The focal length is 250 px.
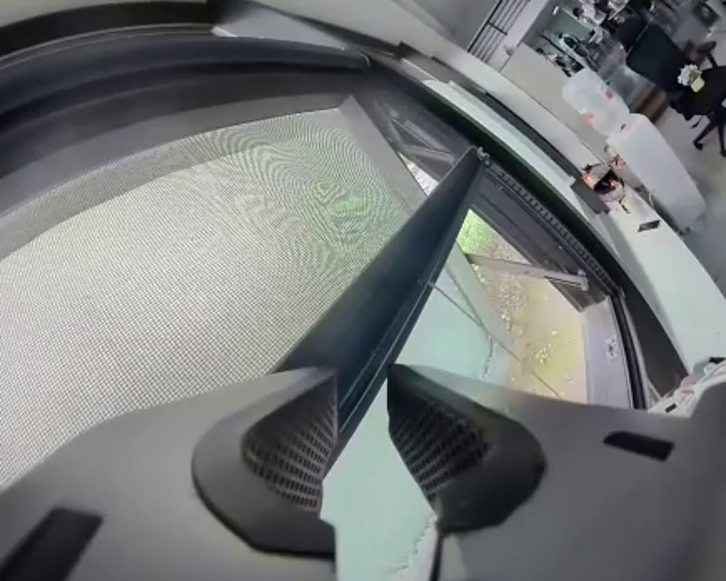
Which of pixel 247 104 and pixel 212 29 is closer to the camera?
pixel 247 104

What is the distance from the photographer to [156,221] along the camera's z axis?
0.230 metres

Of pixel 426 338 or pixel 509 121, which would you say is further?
pixel 509 121

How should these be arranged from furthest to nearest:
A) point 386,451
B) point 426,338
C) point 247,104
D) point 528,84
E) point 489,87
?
point 489,87 > point 528,84 > point 426,338 > point 386,451 > point 247,104

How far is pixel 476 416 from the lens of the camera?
0.218 ft

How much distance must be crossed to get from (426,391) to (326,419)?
0.139ft

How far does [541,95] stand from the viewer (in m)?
1.781

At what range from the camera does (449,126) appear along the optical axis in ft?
1.418

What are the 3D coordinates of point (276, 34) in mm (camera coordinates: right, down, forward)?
(-242, -687, 450)

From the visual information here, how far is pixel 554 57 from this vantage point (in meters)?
2.487

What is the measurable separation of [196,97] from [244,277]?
8.91 inches

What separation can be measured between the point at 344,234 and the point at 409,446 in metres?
0.358

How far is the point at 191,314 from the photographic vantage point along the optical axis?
24.4 centimetres

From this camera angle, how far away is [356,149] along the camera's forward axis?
0.494 meters

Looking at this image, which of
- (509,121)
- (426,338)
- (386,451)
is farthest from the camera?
(509,121)

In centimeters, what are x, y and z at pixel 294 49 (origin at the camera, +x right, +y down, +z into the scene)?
(-10.7, -36.3, 27.0)

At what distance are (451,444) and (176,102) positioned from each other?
0.362 meters

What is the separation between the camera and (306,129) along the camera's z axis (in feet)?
1.337

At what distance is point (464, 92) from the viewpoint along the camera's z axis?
1.517 m

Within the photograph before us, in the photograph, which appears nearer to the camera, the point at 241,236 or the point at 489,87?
the point at 241,236

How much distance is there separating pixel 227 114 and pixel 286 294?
0.266 metres

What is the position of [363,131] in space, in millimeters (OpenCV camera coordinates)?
(1, -358, 495)

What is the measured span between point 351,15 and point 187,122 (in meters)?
1.598
